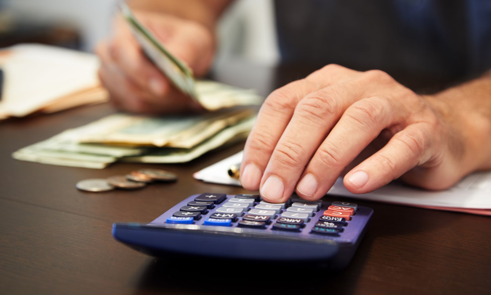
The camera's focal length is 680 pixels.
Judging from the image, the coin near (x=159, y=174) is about 22 mm long.
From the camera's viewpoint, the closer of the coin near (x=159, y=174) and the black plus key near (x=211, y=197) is the black plus key.
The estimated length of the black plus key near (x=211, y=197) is 15 mm.
